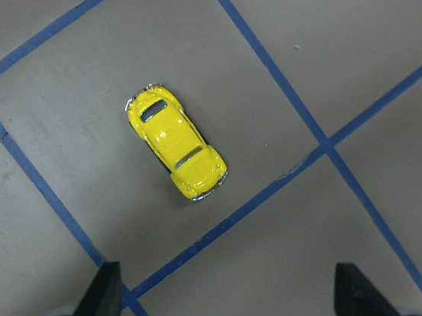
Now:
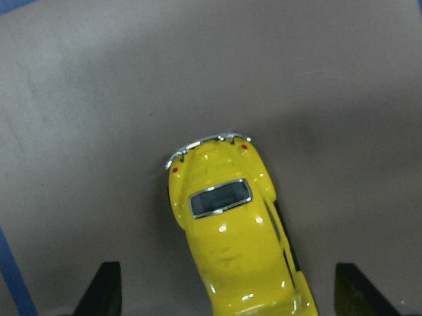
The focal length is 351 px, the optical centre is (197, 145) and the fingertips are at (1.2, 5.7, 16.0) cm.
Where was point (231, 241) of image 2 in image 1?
[163, 125]
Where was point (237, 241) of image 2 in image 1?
[166, 124]
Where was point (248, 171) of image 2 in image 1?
[163, 95]
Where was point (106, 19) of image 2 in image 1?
[72, 48]
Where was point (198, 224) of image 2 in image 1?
[146, 124]
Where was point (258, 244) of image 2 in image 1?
[176, 122]
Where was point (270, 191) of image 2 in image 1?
[176, 102]
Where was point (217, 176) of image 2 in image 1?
[149, 102]
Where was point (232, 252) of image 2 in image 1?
[165, 129]
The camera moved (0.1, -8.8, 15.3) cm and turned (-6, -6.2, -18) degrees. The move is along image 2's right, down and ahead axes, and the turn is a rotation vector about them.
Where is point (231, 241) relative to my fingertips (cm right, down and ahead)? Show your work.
Same point in image 1: (163, 125)
Lens distortion: small
With the camera's turn undone = (163, 125) rotated by (6, 6.2, 18) degrees = (214, 85)
Disparity in y = 85 − 241 = -156 px
Pixels from centre = 85 − 145 = -60 px
Depth = (focal length × move down − pixels from centre × move ahead) / disparity = (351 × (-8.8) − (-60) × 15.3) / (-156) = (-3088.8 − (-918)) / (-156) = -2170.8 / (-156) = 13.9 cm
Right of the camera = (x − centre x) × depth / focal length = (231 − 197) × 13.9 / 351 = 1.3 cm
Down from the camera = (y − centre y) × depth / focal length = (241 − 145) × 13.9 / 351 = 3.8 cm
Offset = (right, down, depth) − fingertips = (1.3, 3.8, 13.9) − (1.2, 5.7, 16.0) = (0.1, -1.9, -2.1) cm
Between the fingers? no
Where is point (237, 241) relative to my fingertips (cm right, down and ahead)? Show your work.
Same point in image 1: (166, 124)
Lens distortion: small
With the camera's turn undone = (166, 124) rotated by (6, 6.2, 18) degrees = (217, 85)
Disparity in y = 85 − 241 = -156 px
Pixels from centre = 85 − 145 = -60 px
Depth = (focal length × move down − pixels from centre × move ahead) / disparity = (351 × (-8.8) − (-60) × 15.3) / (-156) = (-3088.8 − (-918)) / (-156) = -2170.8 / (-156) = 13.9 cm
Right of the camera = (x − centre x) × depth / focal length = (237 − 197) × 13.9 / 351 = 1.6 cm
Down from the camera = (y − centre y) × depth / focal length = (241 − 145) × 13.9 / 351 = 3.8 cm
Offset = (right, down, depth) − fingertips = (1.6, 3.8, 13.9) − (1.2, 5.7, 16.0) = (0.4, -1.9, -2.1) cm
Between the fingers? no
